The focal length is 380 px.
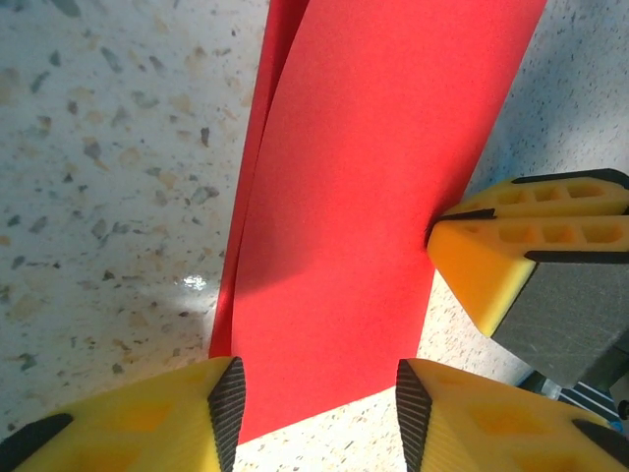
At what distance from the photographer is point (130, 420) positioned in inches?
2.57

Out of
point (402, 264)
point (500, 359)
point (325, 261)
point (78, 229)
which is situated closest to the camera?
point (78, 229)

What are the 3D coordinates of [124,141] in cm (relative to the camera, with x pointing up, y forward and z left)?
(1.6, 6.6, 3.3)

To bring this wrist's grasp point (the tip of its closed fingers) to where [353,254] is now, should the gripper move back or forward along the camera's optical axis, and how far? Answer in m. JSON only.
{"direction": "forward", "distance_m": 0.028}

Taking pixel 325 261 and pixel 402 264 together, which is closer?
pixel 325 261

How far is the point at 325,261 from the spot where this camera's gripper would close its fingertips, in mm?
34

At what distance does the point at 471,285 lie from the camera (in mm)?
129

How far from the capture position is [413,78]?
108 millimetres

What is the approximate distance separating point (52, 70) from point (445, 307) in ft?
0.582

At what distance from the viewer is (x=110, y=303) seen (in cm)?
7.6

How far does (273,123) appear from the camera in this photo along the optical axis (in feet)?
0.279

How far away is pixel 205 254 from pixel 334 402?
0.308 feet

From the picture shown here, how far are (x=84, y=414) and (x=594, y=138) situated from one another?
300mm

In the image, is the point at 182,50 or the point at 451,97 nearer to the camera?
the point at 182,50

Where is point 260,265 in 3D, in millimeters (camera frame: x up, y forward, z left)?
(-8, 98, 14)

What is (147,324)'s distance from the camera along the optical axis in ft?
0.272

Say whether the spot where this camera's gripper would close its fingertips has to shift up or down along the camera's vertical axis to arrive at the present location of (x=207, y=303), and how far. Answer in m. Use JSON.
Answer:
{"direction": "up", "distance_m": 0.018}

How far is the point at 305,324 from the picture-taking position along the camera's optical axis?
4.66 inches

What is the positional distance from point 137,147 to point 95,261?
2.3 centimetres

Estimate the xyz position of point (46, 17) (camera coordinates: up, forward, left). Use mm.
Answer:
(31, 54, 38)

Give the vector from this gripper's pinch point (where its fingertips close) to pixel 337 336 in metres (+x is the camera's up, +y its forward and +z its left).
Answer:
(-0.001, 0.040, -0.007)

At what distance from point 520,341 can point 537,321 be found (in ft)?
0.034

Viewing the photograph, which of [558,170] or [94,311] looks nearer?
[94,311]

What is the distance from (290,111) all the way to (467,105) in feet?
0.244

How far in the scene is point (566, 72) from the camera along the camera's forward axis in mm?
178

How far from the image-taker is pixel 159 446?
54 millimetres

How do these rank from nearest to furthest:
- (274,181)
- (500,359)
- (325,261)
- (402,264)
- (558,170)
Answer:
(274,181) → (325,261) → (402,264) → (558,170) → (500,359)
